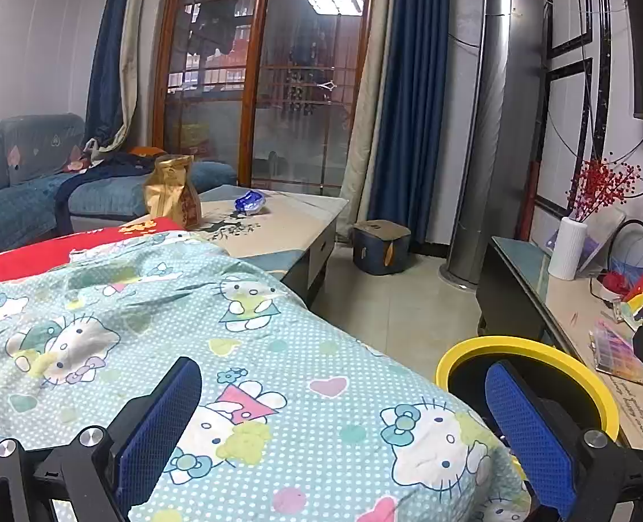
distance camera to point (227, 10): 7.1 feet.
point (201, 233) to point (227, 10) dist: 7.1 feet.
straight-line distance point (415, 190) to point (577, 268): 4.0 feet.
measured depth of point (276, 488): 0.6 feet.
